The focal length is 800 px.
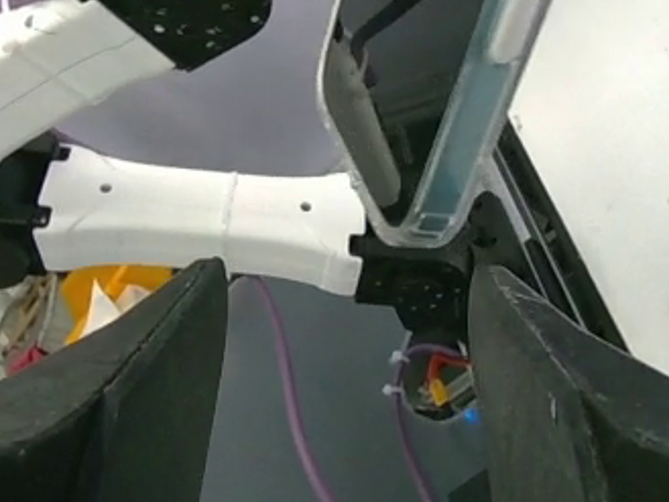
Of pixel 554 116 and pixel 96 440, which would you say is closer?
pixel 96 440

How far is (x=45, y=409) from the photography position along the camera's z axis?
0.082m

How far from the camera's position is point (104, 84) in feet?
1.209

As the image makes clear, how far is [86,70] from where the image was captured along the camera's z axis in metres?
0.361

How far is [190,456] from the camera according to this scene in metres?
0.119

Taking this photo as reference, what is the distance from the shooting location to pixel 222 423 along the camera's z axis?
80.7 centimetres

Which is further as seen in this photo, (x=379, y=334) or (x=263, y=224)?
(x=379, y=334)

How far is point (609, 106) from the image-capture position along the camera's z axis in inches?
22.92

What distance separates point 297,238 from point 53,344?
2.242 m

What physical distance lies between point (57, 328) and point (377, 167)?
8.339ft

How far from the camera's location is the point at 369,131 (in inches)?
6.57

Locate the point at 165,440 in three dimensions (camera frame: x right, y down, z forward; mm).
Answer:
(-21, 23, 103)

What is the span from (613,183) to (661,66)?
0.095m

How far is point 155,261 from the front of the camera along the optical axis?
497 mm

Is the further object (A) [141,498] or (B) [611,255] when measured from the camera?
(B) [611,255]

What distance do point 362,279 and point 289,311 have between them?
31.1 centimetres

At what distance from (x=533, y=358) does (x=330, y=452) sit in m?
0.595

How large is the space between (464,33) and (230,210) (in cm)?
36.9

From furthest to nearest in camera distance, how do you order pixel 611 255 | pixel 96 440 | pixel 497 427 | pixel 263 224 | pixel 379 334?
pixel 379 334, pixel 611 255, pixel 263 224, pixel 497 427, pixel 96 440

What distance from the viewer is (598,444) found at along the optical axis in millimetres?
72

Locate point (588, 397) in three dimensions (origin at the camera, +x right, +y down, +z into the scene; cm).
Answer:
(2.7, 1.5, 8.5)

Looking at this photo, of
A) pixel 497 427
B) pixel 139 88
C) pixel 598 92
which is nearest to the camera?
pixel 497 427

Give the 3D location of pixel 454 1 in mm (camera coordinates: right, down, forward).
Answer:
(21, -43, 135)
